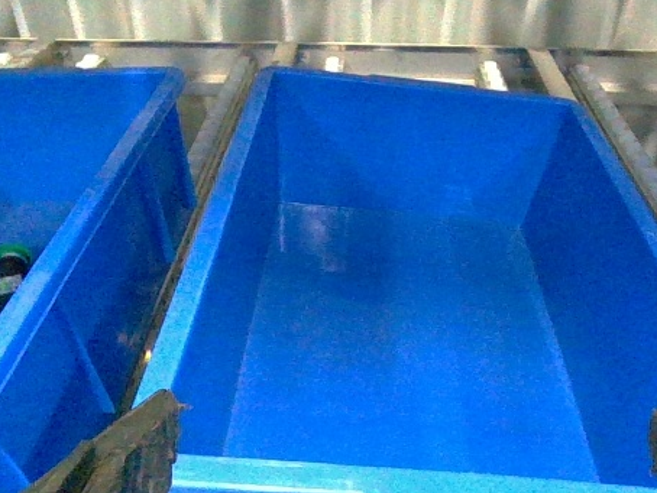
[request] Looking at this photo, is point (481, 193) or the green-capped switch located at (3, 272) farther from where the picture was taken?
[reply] point (481, 193)
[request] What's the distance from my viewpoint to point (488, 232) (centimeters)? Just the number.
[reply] 71.0
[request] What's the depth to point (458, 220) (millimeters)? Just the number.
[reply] 728
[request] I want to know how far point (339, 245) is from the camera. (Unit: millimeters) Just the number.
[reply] 683
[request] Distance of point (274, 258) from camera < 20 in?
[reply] No
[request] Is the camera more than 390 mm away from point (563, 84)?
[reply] Yes
